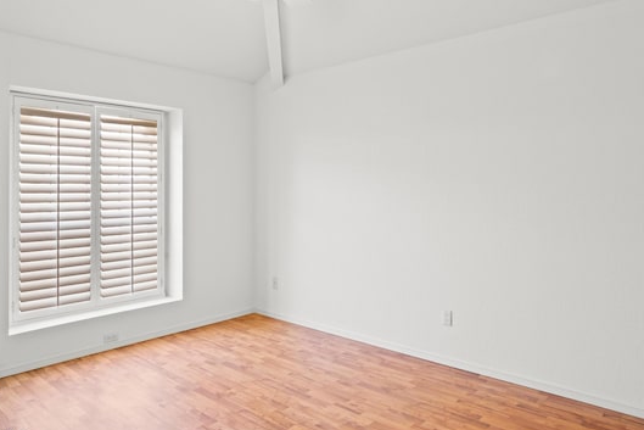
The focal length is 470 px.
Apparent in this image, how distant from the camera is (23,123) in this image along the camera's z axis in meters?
3.69

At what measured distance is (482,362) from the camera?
351 centimetres

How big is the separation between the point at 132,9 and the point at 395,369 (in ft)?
11.3

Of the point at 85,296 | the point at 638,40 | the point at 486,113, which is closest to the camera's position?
the point at 638,40

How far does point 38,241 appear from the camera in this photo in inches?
149

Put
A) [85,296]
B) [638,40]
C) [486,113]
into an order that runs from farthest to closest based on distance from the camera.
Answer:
[85,296], [486,113], [638,40]

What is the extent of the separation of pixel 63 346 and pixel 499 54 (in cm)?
408

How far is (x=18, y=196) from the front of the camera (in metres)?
3.66

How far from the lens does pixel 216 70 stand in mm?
4684

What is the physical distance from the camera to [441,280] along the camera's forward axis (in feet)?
12.2

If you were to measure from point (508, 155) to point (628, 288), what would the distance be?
114 centimetres

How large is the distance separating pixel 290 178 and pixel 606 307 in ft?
9.96

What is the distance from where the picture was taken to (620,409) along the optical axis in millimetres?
2894

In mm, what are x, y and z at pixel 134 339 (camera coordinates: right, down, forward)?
(-1693, 1120, 4288)

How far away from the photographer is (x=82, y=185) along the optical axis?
4.03m

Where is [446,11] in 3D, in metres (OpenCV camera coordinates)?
(0.92, -1.50, 3.38)

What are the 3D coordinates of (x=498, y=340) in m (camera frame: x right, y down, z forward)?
(1.30, 0.92, 3.42)

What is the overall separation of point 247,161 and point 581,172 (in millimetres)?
3325

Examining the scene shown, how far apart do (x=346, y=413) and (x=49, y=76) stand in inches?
131

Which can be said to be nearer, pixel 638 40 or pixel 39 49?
pixel 638 40

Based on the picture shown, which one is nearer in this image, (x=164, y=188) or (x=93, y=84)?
(x=93, y=84)

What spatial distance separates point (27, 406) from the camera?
3028mm
